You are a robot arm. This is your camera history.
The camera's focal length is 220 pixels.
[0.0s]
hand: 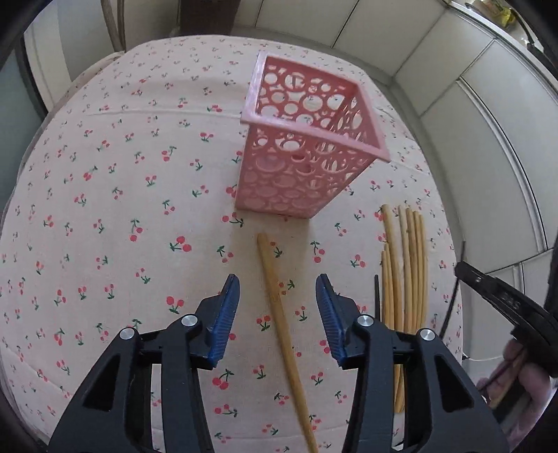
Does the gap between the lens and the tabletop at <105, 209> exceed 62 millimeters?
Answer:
yes
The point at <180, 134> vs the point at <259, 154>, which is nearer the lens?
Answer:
The point at <259, 154>.
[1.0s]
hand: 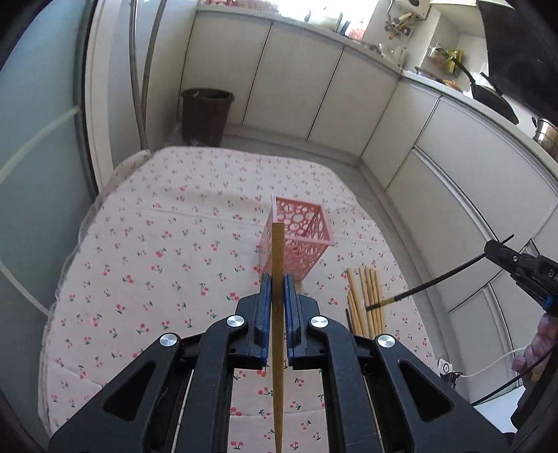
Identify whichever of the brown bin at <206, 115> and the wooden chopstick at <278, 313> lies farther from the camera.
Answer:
The farther one is the brown bin.
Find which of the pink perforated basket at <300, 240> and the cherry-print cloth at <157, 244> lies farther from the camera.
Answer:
The cherry-print cloth is more distant.
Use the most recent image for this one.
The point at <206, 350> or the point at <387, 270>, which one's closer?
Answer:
It's the point at <206, 350>.
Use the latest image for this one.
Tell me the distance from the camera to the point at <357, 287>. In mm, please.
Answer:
The point at <357, 287> sits about 347 millimeters away.
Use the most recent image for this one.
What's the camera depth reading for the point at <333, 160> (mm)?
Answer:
Maybe 1367 millimeters.
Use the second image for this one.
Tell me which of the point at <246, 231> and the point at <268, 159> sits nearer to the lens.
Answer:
The point at <246, 231>.
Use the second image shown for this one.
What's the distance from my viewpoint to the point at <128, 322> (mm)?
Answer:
About 198 millimeters.
